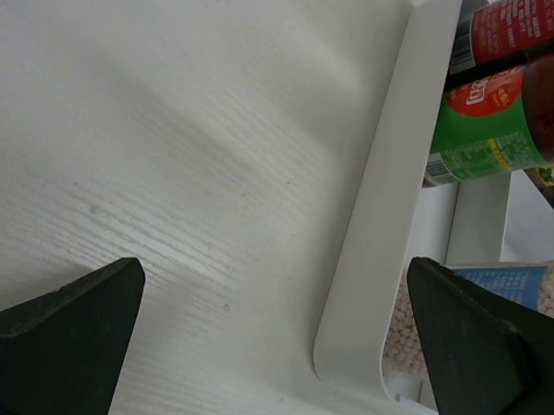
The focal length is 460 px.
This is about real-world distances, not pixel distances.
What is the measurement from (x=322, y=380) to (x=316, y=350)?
1.6 cm

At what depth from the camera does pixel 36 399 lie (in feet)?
0.293

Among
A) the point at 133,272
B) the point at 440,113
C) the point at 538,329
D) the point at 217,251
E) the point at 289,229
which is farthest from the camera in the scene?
the point at 440,113

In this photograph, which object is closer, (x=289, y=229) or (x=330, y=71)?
(x=289, y=229)

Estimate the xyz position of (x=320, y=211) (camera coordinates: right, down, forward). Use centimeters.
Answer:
(2.3, 0.2, 23.6)

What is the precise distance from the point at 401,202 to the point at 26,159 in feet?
0.530

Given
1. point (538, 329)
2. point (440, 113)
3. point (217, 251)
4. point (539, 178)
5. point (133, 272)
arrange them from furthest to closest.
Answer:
1. point (539, 178)
2. point (440, 113)
3. point (217, 251)
4. point (133, 272)
5. point (538, 329)

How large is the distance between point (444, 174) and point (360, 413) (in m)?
0.139

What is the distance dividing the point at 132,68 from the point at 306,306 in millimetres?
132

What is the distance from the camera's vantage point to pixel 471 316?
9.7cm

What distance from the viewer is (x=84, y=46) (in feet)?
0.564

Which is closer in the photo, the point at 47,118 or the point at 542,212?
the point at 47,118

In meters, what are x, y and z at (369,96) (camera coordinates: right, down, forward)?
(0.056, -0.067, 0.276)

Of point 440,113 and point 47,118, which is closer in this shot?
point 47,118

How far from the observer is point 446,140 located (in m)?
0.244

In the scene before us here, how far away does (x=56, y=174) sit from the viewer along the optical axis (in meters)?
0.159

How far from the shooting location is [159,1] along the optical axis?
19.5cm

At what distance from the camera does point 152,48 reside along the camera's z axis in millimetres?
190

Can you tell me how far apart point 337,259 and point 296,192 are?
0.043 meters

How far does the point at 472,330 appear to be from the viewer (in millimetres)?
96

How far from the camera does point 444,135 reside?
24.5 cm

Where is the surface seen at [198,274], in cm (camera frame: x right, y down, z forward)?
(-3.2, 2.8, 18.8)

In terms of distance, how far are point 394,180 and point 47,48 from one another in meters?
0.165
